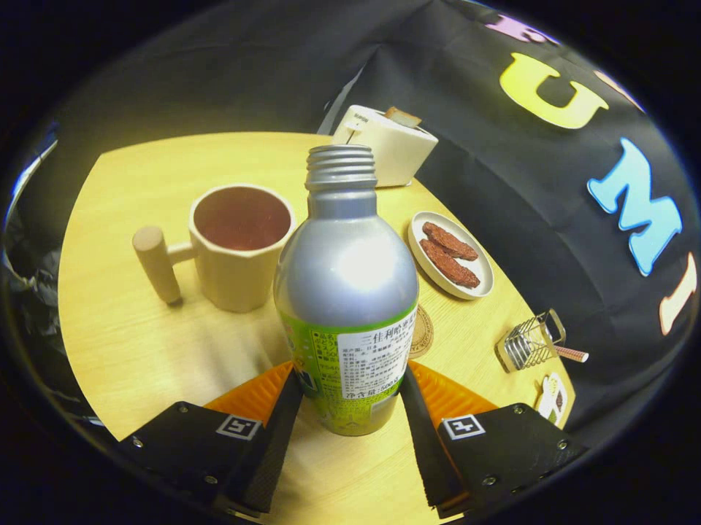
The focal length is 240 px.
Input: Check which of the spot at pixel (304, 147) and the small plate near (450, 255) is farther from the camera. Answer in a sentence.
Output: Of the two, the spot at pixel (304, 147) and the small plate near (450, 255), the farther is the spot at pixel (304, 147).
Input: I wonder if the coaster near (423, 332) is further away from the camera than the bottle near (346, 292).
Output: Yes
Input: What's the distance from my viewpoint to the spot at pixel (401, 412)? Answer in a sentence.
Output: The distance between the lens and the spot at pixel (401, 412) is 19.8 centimetres.
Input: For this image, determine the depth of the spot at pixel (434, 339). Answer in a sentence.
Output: The distance from the camera to the spot at pixel (434, 339) is 27.9 centimetres.
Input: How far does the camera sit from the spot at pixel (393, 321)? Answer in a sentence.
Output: Along the camera's viewing axis, the spot at pixel (393, 321) is 8.3 centimetres out.
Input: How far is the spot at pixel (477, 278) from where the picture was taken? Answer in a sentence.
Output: The camera is separated from the spot at pixel (477, 278) by 34.6 centimetres.
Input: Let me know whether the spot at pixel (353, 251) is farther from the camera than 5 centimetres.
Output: Yes
